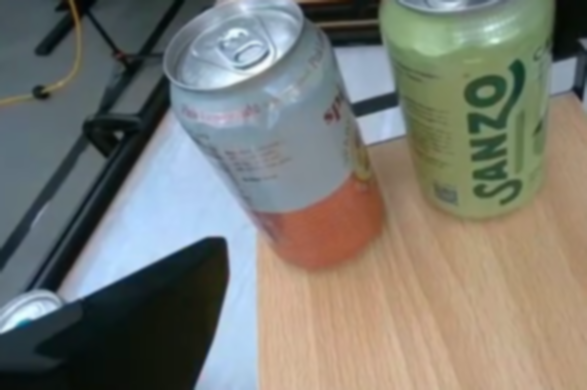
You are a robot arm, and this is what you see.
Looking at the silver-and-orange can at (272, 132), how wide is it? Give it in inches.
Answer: 2.3 in
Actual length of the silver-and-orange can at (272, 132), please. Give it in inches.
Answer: 5.1 in
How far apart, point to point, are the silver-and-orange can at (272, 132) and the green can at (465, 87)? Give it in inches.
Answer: 2.8 in
